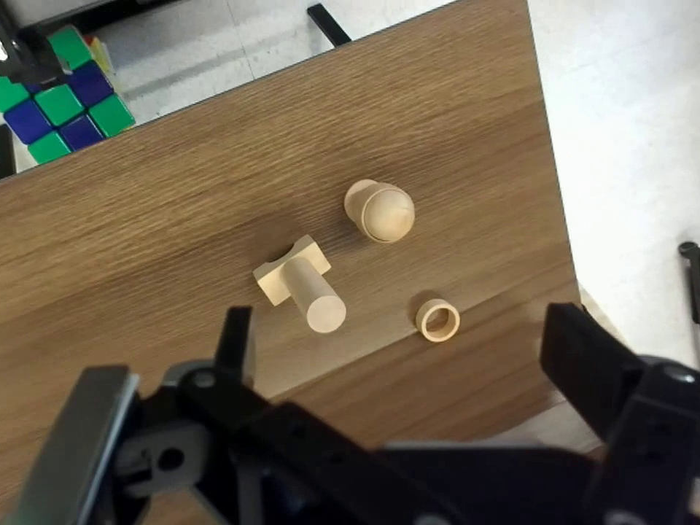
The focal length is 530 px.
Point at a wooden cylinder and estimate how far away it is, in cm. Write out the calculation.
Position in the image: (321, 305)
Endpoints: (297, 306), (327, 283)
Apparent size = √((327 − 297)² + (306 − 283)²) = 38 px
Actual size ≈ 2.9 cm
Depth = focal length × actual size / apparent size = 530 × 2.9 / 38 = 40.4 cm
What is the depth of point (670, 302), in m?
1.676
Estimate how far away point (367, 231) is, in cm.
44.4
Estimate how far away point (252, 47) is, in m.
1.172
